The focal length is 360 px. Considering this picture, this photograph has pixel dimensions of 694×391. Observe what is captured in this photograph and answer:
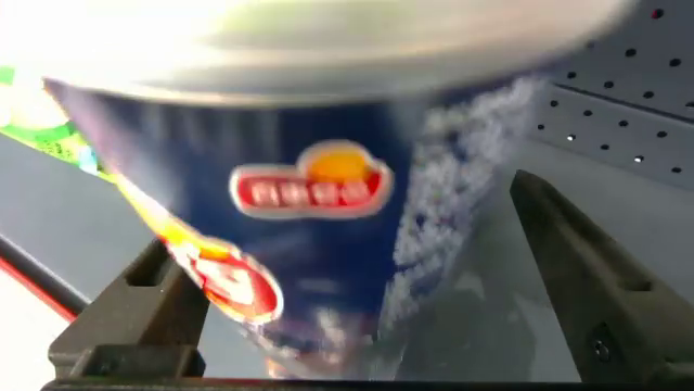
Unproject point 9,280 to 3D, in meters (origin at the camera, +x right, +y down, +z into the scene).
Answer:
(-0.237, 0.060, 0.242)

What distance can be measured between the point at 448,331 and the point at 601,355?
13.8 centimetres

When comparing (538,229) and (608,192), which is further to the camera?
(608,192)

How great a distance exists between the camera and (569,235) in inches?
3.58

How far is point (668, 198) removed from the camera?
26.1 centimetres

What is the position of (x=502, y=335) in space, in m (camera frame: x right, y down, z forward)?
(0.090, 0.081, 0.203)

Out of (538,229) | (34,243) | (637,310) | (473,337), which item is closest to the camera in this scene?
(637,310)

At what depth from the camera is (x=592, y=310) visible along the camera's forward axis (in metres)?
0.079

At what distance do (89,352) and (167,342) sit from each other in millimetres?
16

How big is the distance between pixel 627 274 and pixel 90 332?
0.112 m

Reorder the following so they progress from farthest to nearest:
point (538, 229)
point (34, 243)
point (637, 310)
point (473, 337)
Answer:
point (34, 243) → point (473, 337) → point (538, 229) → point (637, 310)

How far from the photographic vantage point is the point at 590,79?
257mm

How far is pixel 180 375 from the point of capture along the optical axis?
0.203 feet

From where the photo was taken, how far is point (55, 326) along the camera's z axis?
9.01 inches

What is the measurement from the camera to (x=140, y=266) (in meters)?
0.081

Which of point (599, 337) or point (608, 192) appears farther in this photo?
point (608, 192)

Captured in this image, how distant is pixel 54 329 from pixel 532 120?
0.386 metres

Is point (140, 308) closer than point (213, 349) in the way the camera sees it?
Yes

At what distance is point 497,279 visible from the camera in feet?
0.730

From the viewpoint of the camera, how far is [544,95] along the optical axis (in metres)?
0.279

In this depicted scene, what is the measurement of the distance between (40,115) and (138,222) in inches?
4.28

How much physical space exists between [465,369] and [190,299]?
0.167m

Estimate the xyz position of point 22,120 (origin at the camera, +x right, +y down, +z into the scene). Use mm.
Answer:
(-255, -59, 270)
